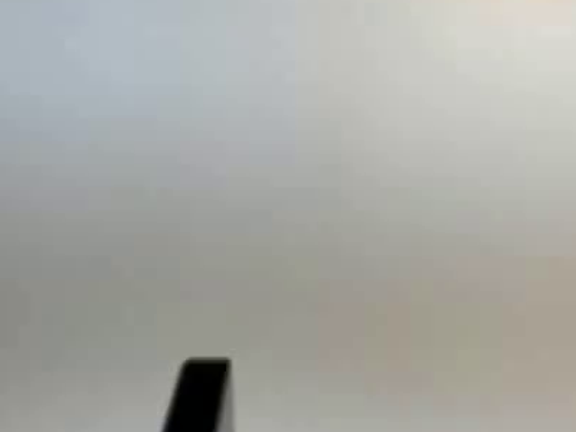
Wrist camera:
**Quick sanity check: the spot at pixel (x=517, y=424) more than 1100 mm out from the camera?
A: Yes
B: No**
B: No

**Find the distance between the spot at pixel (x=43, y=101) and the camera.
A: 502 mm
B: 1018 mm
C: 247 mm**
A: 502 mm

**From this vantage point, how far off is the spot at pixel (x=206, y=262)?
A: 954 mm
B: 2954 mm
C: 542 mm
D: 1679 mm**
C: 542 mm

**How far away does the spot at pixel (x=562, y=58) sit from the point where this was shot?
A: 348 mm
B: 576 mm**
B: 576 mm

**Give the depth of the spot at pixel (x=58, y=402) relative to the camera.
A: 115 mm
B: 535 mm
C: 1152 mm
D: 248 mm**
B: 535 mm

